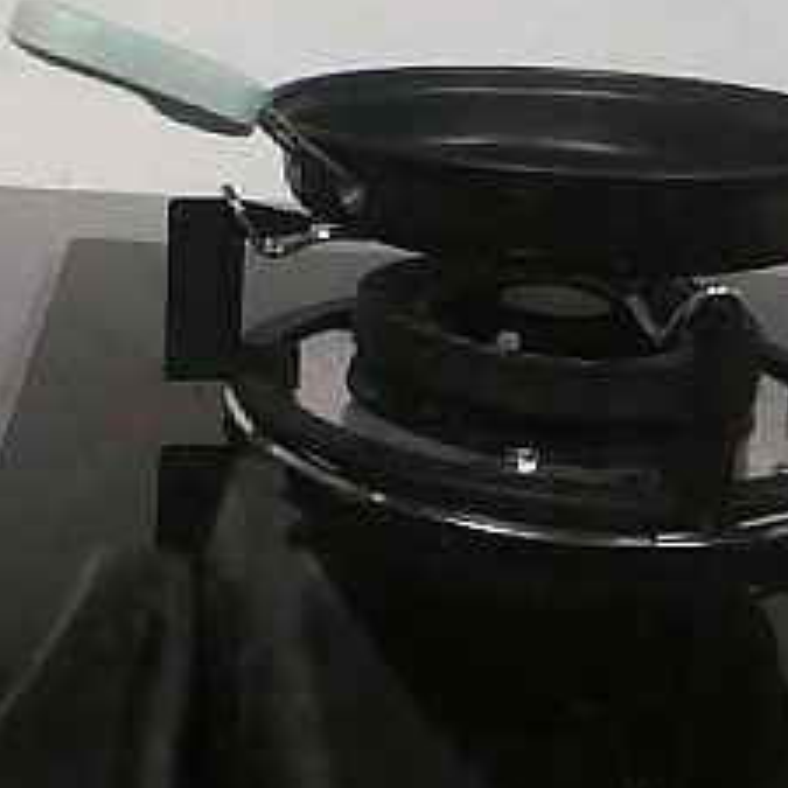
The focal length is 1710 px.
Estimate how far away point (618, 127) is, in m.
0.523
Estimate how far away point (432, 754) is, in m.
0.091
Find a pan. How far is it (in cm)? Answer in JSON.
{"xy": [579, 138], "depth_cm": 52.6}
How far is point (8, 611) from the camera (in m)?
0.360
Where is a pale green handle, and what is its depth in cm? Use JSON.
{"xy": [190, 85], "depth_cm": 39.5}
